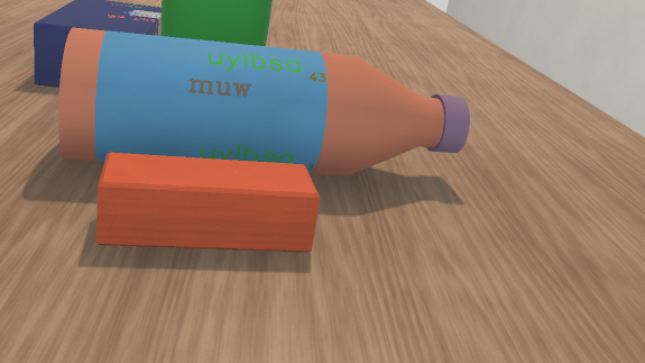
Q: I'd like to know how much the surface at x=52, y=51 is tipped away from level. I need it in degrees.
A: 90
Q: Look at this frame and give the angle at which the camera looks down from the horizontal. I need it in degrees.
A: 23
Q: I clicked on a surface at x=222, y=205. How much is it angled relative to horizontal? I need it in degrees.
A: 90
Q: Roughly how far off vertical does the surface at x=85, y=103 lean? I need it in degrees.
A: 11
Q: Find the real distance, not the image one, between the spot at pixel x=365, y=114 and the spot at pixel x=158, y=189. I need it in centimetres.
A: 10.8
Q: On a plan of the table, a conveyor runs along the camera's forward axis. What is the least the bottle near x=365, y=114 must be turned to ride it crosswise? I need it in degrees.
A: 12
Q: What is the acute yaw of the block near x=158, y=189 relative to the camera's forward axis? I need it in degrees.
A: 74
